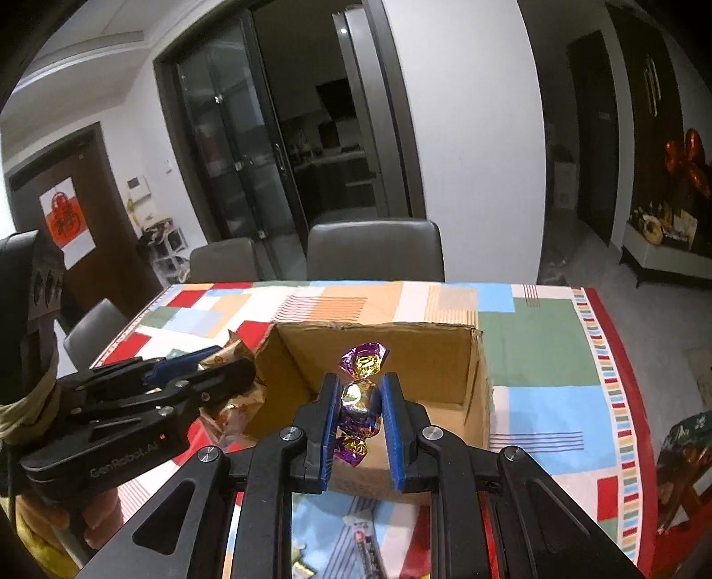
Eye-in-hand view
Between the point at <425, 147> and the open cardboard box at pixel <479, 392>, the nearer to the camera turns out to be the open cardboard box at pixel <479, 392>.
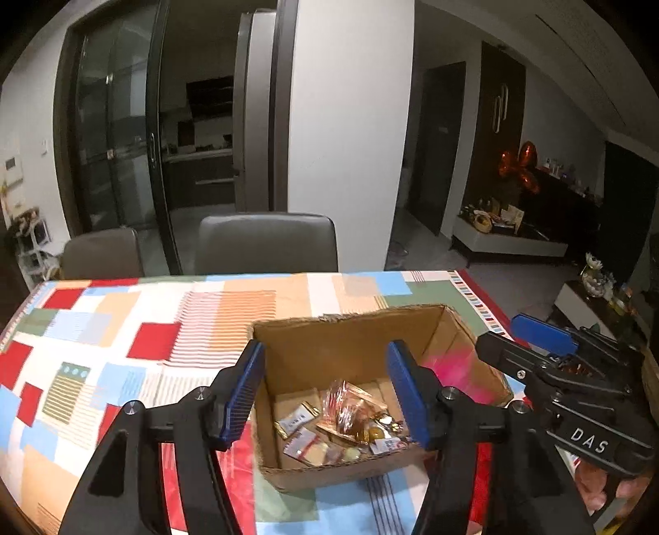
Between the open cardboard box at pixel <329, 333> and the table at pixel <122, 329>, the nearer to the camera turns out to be the open cardboard box.
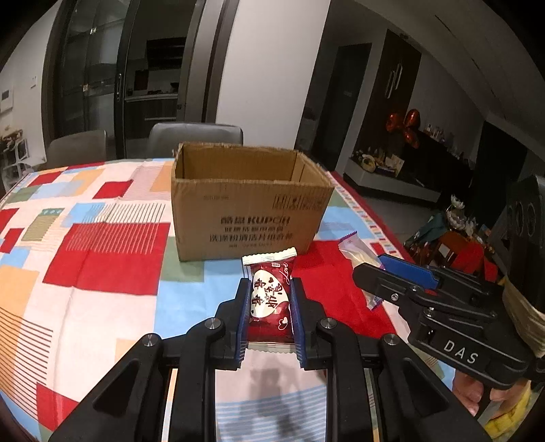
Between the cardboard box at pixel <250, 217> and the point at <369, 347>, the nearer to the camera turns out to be the point at <369, 347>.
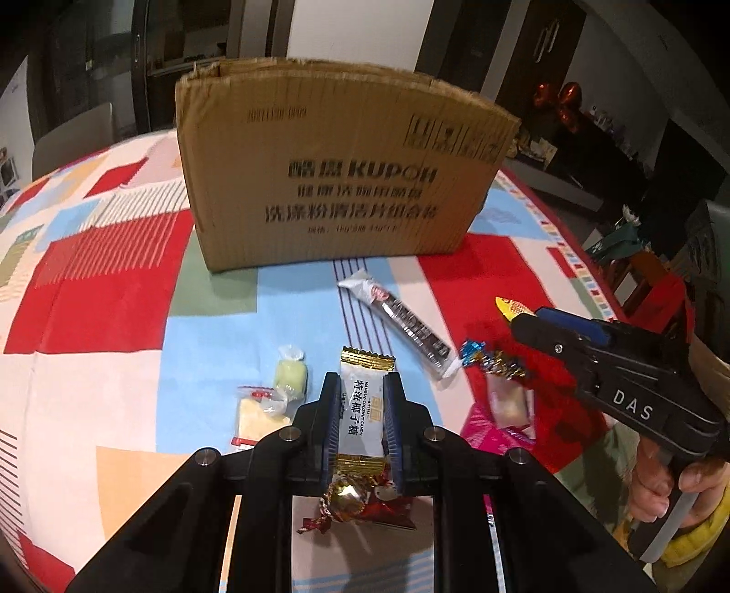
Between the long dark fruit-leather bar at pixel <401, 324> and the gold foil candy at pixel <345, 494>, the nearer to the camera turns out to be the gold foil candy.
